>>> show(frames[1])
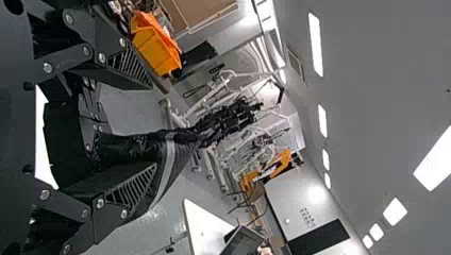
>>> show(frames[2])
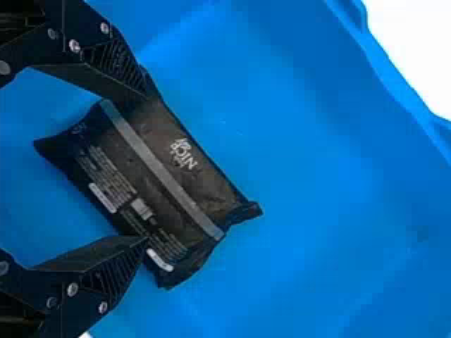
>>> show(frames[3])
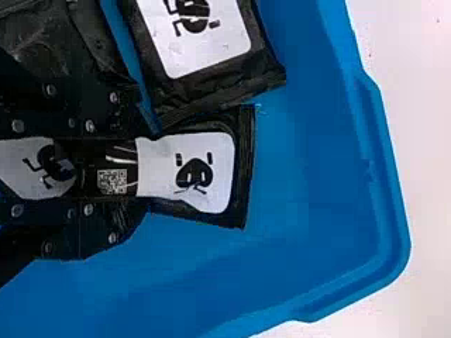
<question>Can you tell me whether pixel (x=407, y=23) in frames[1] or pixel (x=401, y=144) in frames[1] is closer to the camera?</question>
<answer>Pixel (x=407, y=23) in frames[1].</answer>
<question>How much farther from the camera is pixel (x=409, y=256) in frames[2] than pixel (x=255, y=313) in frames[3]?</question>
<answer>0.07 meters.</answer>
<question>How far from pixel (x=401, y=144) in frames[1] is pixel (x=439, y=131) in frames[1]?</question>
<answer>0.76 meters.</answer>
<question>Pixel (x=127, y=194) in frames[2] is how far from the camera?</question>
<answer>0.21 meters.</answer>
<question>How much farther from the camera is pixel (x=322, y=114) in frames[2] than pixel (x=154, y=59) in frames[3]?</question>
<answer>0.06 meters.</answer>
